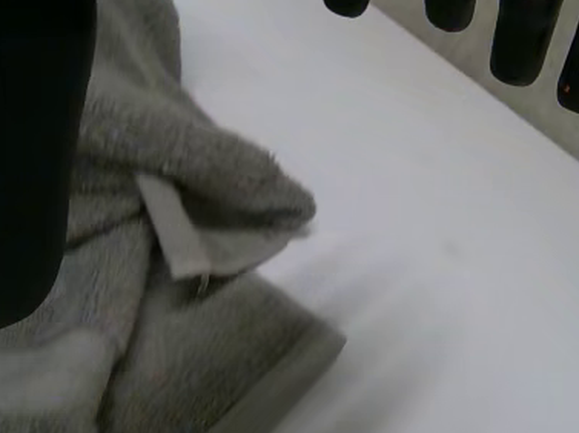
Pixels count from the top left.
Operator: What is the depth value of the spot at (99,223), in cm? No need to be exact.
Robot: 29 centimeters.
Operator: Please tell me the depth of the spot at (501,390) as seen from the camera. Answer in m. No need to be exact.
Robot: 0.34 meters.
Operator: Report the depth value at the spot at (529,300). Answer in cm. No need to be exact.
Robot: 42 centimeters.
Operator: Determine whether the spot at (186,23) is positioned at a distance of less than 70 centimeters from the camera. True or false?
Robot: True.
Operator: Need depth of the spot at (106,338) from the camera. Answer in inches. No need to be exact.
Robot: 10 inches.
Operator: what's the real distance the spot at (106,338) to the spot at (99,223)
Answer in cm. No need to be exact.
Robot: 6 centimeters.
